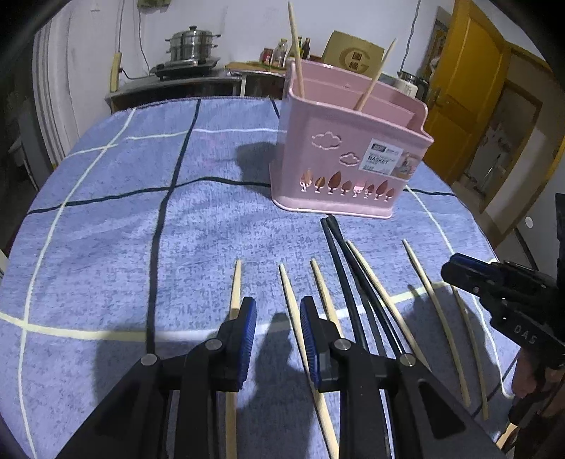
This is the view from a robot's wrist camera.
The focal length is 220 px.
what depth is the surface at (271, 194) at
A) 4.6 inches
B) 16.8 inches
C) 8.8 inches
=> C) 8.8 inches
Checking: how far is the surface at (93, 260) from my camera right now?
A) 3.0 inches
B) 9.9 inches
C) 5.4 inches
D) 1.6 inches
=> C) 5.4 inches
Compute the depth of the surface at (106, 295) in camera coordinates.
A) 4.9 inches
B) 6.9 inches
=> A) 4.9 inches
The surface at (106, 295) from the surface at (271, 194), distance?
A) 7.2 inches
B) 13.0 inches
C) 41.7 inches
D) 23.2 inches
=> A) 7.2 inches
How far from the camera would you say the surface at (265, 347) is?
A) 5.2 inches
B) 2.9 inches
C) 1.7 inches
=> A) 5.2 inches
Pick the farther one: the surface at (278, 371) or the surface at (403, 356).
A) the surface at (278, 371)
B) the surface at (403, 356)
=> A) the surface at (278, 371)
Taking depth into account, what's the distance between the surface at (403, 356) and the surface at (265, 347)?
A) 2.2 inches
B) 3.6 inches
=> B) 3.6 inches
If I drew a straight line from the surface at (93, 260) to the surface at (297, 280), how long would it be?
A) 7.1 inches
B) 3.3 inches
C) 15.1 inches
D) 1.6 inches
=> A) 7.1 inches
